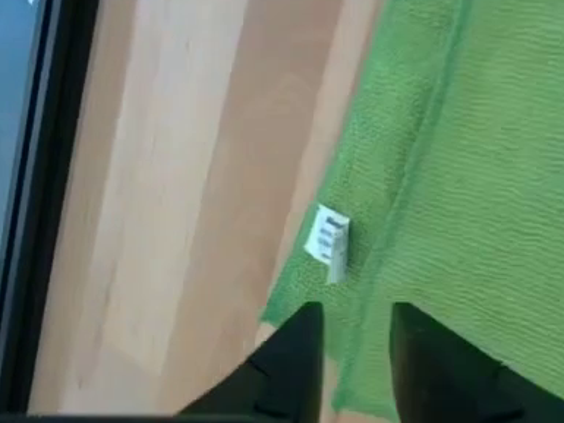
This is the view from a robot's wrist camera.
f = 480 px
how much further forward from the jaw tips to the white tag at (325, 245)
Use cm. 8.5 centimetres.
sideways move needed to align with the white tag at (325, 245)? Use cm. 0.7 centimetres to the left.
